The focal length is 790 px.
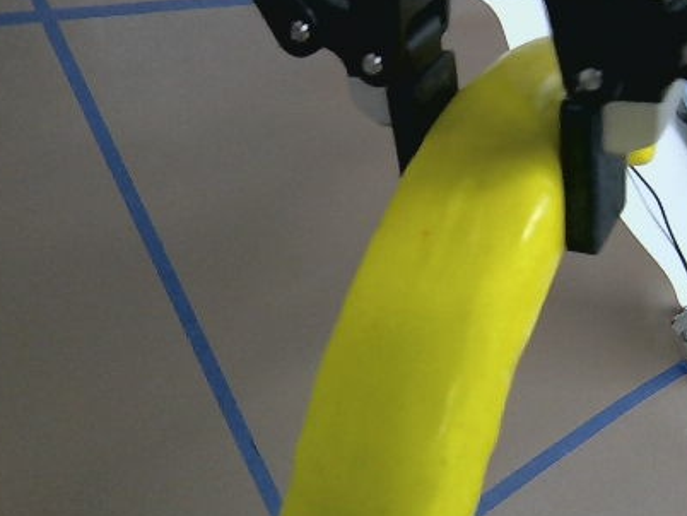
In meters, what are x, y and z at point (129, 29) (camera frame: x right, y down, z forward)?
(-0.147, -0.156, 0.534)

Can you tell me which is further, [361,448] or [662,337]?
[662,337]

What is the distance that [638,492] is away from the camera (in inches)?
21.52

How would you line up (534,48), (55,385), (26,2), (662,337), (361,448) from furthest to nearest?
1. (662,337)
2. (26,2)
3. (55,385)
4. (534,48)
5. (361,448)

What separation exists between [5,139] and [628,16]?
1.319 ft

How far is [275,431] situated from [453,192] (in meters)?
0.307

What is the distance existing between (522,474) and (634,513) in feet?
0.302

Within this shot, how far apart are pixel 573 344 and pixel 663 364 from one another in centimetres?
8.8

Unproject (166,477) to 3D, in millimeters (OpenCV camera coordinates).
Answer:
(-90, 112, 412)

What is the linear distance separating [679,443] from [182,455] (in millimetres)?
372

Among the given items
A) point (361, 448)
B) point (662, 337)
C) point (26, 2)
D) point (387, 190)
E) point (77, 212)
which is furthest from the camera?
point (662, 337)

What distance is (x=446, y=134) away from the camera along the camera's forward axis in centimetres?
18.1

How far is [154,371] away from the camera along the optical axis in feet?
1.425

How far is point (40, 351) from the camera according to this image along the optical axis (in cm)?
41.2

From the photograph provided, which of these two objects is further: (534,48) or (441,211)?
(534,48)

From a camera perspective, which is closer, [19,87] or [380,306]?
[380,306]

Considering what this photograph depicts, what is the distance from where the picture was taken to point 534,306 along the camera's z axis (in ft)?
0.556

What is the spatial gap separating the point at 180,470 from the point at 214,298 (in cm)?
10.2

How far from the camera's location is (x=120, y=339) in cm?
43.3

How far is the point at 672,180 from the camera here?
92.9cm

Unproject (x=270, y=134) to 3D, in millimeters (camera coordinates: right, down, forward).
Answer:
(-51, -87, 548)

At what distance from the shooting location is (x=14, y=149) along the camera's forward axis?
1.496ft

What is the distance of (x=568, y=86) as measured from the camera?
158 mm
